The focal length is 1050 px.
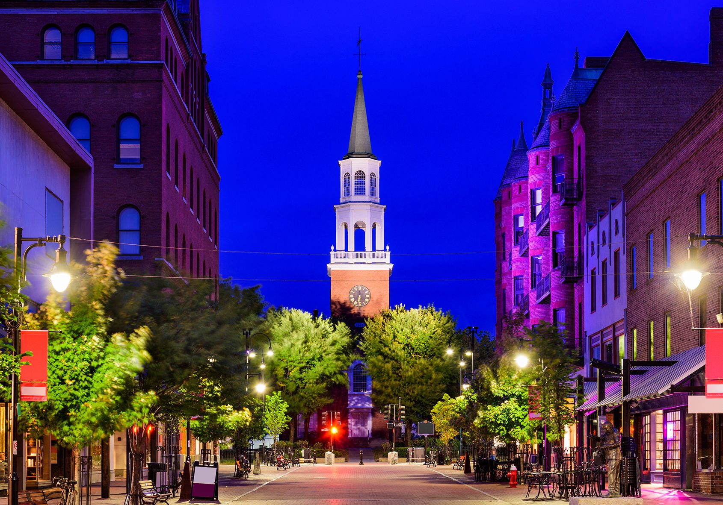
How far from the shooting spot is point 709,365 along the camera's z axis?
763 inches

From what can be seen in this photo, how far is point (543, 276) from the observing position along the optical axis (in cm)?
6062

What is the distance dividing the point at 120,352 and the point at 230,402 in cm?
1364

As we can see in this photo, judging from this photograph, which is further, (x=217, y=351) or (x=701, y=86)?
(x=701, y=86)

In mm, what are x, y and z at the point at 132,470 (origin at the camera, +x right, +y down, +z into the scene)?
(-6562, 6243, 29984)

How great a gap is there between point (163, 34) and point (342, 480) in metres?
22.4

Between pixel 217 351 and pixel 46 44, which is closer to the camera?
pixel 217 351

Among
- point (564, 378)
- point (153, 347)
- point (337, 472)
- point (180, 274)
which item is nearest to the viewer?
point (153, 347)

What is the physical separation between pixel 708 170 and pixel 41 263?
2124 cm

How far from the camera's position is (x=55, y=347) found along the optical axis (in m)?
23.6

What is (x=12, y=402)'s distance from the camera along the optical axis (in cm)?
1928

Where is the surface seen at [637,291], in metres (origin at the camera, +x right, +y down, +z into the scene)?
(10.83, 1.54, 41.06)

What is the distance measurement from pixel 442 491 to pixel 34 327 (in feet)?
56.2

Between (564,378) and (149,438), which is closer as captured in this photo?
(564,378)

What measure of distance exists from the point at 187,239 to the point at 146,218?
964 cm

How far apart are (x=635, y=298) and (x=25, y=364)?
2780cm

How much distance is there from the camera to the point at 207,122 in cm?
7075

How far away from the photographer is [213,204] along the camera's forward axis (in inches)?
2879

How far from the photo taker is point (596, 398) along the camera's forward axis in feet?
133

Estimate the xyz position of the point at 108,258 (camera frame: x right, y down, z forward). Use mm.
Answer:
(-6280, 154, 25938)

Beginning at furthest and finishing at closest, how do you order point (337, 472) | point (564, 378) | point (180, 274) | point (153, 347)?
1. point (337, 472)
2. point (180, 274)
3. point (564, 378)
4. point (153, 347)

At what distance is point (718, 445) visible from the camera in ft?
97.9

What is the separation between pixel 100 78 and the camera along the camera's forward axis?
159ft
